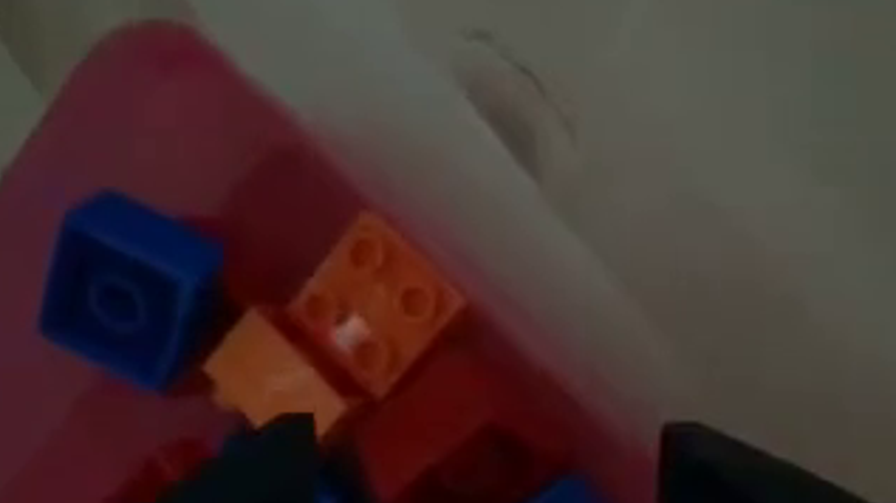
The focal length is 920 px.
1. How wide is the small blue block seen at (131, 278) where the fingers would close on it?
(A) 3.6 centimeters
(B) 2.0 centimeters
A
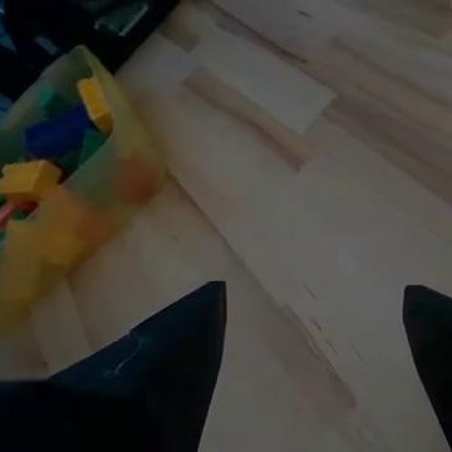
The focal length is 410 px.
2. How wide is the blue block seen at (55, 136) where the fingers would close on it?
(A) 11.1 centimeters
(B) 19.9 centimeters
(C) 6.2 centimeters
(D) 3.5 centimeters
D
